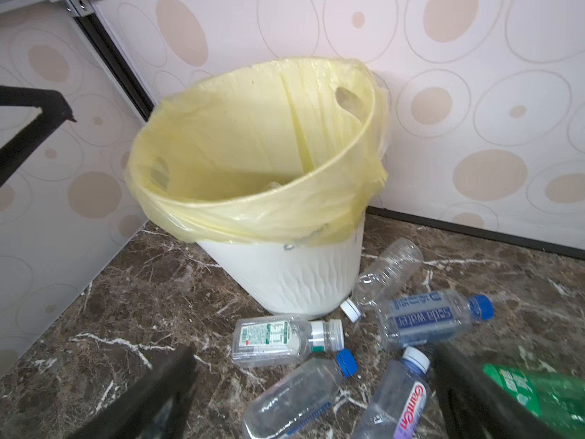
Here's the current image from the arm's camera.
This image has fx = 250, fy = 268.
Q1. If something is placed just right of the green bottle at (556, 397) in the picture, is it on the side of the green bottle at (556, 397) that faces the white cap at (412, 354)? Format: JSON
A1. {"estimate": "no"}

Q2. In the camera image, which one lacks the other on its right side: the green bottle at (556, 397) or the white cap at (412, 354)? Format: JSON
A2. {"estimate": "the green bottle"}

